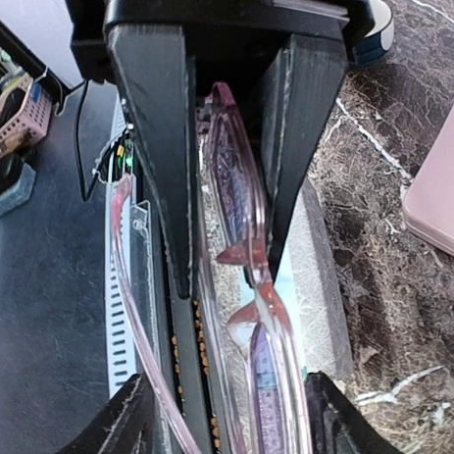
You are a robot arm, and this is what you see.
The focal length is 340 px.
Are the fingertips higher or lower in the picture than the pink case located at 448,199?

Lower

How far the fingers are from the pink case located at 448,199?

Roughly 23.1 centimetres

